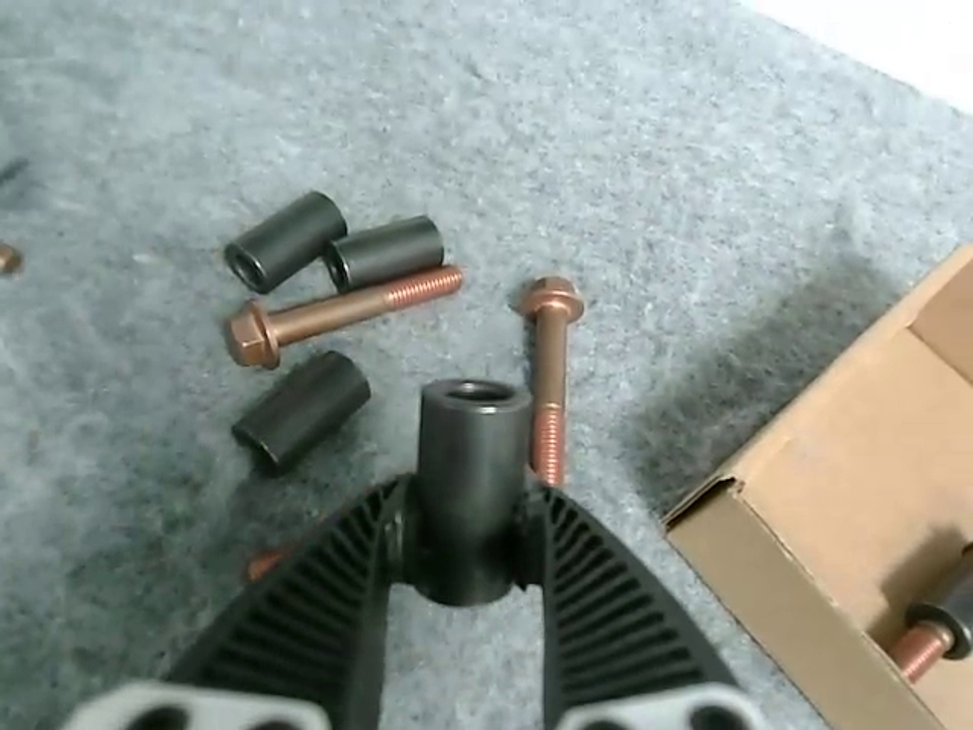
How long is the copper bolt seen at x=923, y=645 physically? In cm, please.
1.4 cm
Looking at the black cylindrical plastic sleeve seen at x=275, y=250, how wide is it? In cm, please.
1.7 cm
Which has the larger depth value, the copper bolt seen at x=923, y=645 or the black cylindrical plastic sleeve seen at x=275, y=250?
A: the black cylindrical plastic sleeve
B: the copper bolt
A
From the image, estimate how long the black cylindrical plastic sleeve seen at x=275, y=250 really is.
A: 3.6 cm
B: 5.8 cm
A
